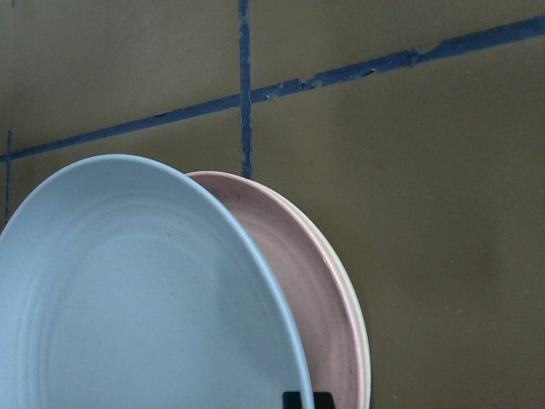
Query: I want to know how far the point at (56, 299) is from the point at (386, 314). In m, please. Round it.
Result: Roughly 0.20 m.
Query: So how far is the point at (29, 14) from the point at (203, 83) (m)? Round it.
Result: Roughly 0.35 m.
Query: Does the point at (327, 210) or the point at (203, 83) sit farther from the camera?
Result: The point at (203, 83).
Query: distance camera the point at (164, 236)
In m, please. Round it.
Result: Roughly 0.23 m.
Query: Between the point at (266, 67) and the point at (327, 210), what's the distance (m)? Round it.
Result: Roughly 0.12 m.
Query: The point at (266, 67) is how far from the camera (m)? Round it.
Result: Roughly 0.29 m.
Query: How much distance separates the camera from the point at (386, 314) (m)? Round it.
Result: Roughly 0.23 m.
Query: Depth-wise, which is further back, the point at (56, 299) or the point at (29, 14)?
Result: The point at (29, 14).
